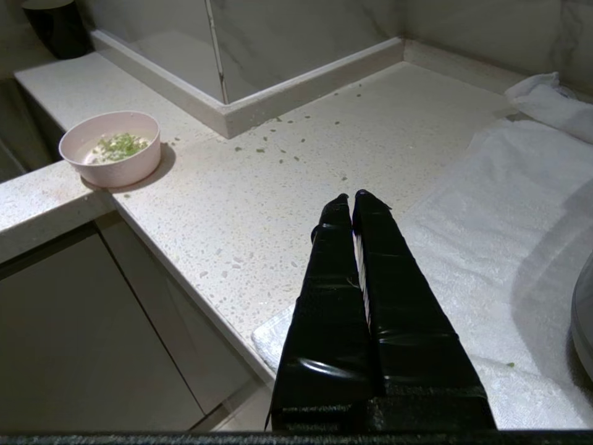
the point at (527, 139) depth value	52 cm
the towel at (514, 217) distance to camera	43 cm
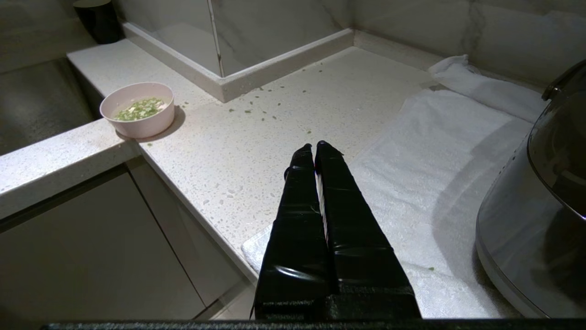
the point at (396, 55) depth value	71 cm
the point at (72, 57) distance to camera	75 cm
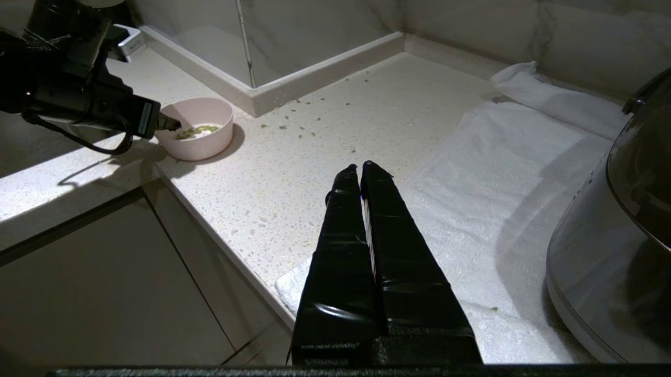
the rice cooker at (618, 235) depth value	23 cm
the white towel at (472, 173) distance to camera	46 cm
